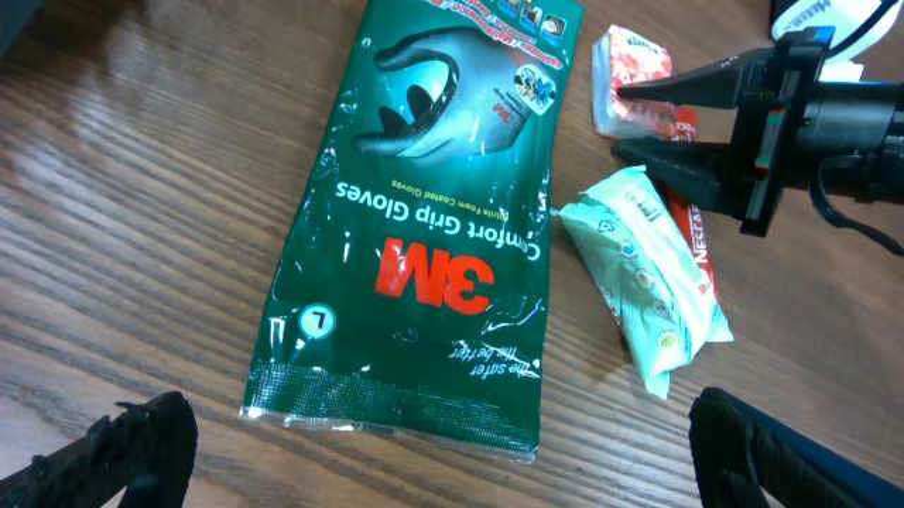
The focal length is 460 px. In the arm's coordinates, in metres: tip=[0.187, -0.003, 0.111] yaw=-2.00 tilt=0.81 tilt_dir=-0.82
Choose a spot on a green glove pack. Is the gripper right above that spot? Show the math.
Green glove pack: at (400, 347)
Going straight down, the gripper lands at: (349, 398)
Error right in the image ≈ 0.022 m
Error up in the image ≈ 0.022 m
Image right, in the arm's axes = (cos(yaw), sin(yaw)) = (cos(-2.00), sin(-2.00)) = (-0.416, -0.909)
Image up, in the arm's axes = (-sin(yaw), cos(yaw)) = (0.909, -0.416)
Move = error right × image right + error up × image up = 0.022 × (-0.416, -0.909) + 0.022 × (0.909, -0.416) = (0.011, -0.029) m
Goal = tip + move = (0.187, -0.003) + (0.011, -0.029) = (0.198, -0.032) m
Distance to move = √(0.011² + (-0.029)²) = 0.031 m
Lined up (within 0.02 m)? 0.031 ≥ 0.02, so no
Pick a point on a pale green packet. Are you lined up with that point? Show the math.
Pale green packet: at (647, 275)
Going straight down, the gripper lands at: (349, 398)
Error right in the image ≈ 0.149 m
Error up in the image ≈ 0.063 m
Image right, in the arm's axes = (cos(yaw), sin(yaw)) = (cos(-2.00), sin(-2.00)) = (-0.416, -0.909)
Image up, in the arm's axes = (-sin(yaw), cos(yaw)) = (0.909, -0.416)
Move = error right × image right + error up × image up = 0.149 × (-0.416, -0.909) + 0.063 × (0.909, -0.416) = (-0.005, -0.162) m
Goal = tip + move = (0.187, -0.003) + (-0.005, -0.162) = (0.182, -0.165) m
Distance to move = √((-0.005)² + (-0.162)²) = 0.162 m
Lined up (within 0.02 m)? 0.162 ≥ 0.02, so no
